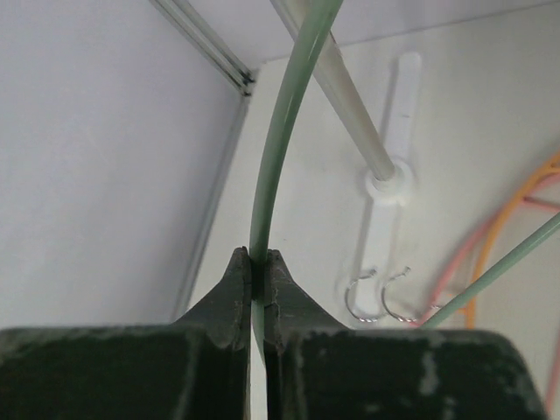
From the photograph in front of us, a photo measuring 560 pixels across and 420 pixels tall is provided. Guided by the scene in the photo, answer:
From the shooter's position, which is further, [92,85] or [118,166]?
[118,166]

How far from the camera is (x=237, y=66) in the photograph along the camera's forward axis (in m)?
0.708

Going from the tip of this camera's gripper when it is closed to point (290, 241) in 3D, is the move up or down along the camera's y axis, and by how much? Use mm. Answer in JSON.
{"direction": "down", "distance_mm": 26}

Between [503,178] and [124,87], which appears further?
[124,87]

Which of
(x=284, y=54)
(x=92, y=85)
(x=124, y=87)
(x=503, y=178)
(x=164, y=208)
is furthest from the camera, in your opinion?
(x=284, y=54)

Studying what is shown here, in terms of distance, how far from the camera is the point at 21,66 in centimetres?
43.0

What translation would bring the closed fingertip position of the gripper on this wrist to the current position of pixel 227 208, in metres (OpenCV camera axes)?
(-0.078, -0.021, 0.463)

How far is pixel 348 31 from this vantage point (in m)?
0.570

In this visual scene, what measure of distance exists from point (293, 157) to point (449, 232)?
25.1cm

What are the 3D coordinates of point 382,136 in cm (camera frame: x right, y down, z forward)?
(13.7, -9.8, 51.0)

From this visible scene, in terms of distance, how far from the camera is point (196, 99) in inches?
25.96

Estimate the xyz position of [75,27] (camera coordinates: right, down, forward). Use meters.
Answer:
(-0.268, -0.240, 0.479)

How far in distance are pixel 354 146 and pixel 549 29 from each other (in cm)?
25.5

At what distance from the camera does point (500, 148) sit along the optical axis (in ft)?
1.407

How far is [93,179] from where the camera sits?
0.513 meters

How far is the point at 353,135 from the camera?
0.355m

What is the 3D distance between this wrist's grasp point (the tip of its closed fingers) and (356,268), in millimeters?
335

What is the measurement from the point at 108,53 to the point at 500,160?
0.522 m

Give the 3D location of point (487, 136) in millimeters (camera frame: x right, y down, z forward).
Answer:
(238, -85, 440)

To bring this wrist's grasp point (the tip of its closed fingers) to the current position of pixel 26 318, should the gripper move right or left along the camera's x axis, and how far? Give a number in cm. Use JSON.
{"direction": "left", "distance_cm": 31.1}

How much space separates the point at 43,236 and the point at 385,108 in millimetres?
483

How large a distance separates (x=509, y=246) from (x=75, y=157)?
0.529 m

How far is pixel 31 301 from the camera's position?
456 millimetres

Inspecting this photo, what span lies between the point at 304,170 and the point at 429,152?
17.2cm

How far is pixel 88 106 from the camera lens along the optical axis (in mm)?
501

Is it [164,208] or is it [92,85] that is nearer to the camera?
[92,85]

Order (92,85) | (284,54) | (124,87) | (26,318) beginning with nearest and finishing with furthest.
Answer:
(26,318) → (92,85) → (124,87) → (284,54)
